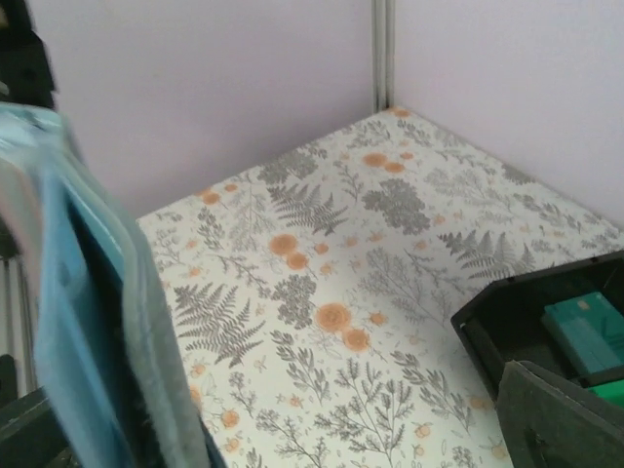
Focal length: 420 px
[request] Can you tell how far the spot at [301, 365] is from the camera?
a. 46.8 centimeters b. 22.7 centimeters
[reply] a
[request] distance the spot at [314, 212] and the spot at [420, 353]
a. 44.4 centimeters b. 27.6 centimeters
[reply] b
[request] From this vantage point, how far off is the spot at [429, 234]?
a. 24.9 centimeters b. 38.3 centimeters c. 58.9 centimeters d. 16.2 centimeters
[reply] c
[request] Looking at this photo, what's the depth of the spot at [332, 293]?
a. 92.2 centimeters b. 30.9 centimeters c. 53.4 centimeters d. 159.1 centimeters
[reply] c
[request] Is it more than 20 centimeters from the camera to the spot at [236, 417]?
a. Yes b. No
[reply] a
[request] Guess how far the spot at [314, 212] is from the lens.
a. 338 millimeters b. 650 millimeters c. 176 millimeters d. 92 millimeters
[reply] b
